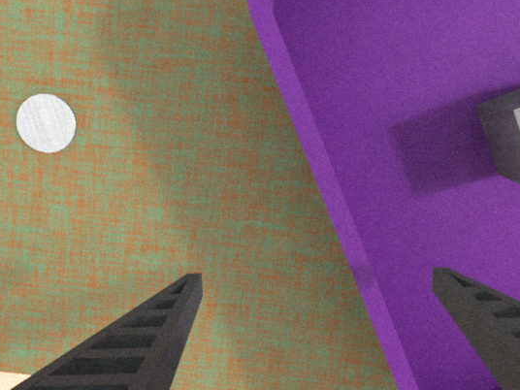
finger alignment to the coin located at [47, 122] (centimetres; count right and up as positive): [-11.3, 4.4]
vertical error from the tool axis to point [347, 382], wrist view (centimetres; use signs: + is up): -8.2
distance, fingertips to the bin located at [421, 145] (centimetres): 8.7
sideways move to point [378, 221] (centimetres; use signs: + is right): 3.3
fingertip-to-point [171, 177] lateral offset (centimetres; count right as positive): -6.0
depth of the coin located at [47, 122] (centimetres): 19.1
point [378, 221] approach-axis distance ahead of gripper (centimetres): 6.3
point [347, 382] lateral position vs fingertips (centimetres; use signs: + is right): 2.1
